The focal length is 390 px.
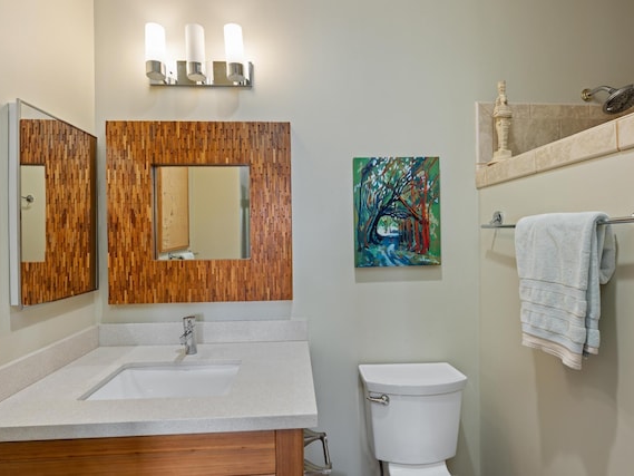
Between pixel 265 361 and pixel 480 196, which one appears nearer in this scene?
pixel 265 361

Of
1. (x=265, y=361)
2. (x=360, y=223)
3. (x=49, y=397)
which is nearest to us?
(x=49, y=397)

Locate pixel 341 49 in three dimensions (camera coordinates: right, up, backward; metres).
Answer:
(0.11, 0.86, -1.78)

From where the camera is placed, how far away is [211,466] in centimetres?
104

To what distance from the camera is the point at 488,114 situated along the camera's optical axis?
182 centimetres

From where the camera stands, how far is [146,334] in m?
1.72

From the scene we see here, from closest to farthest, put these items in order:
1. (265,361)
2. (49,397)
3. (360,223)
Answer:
(49,397), (265,361), (360,223)

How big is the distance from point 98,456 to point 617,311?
4.67 feet

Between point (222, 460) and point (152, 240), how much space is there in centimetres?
99

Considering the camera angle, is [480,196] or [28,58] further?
[480,196]

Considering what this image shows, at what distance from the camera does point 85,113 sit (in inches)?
65.0

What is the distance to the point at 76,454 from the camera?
1017 millimetres

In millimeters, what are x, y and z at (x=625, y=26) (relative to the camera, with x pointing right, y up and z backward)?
(1442, 989, -1846)

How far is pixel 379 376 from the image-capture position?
1654mm

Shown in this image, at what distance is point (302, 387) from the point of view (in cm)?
122

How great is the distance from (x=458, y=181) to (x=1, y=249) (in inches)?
69.4

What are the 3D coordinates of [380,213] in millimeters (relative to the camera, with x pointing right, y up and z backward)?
(287, 111, -1777)

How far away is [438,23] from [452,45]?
0.12 m

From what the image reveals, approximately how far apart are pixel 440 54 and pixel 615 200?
3.59 ft

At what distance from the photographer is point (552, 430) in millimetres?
1339

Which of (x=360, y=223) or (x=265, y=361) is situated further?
(x=360, y=223)

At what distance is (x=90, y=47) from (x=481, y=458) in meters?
2.55

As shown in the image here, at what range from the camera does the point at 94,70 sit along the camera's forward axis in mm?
1720
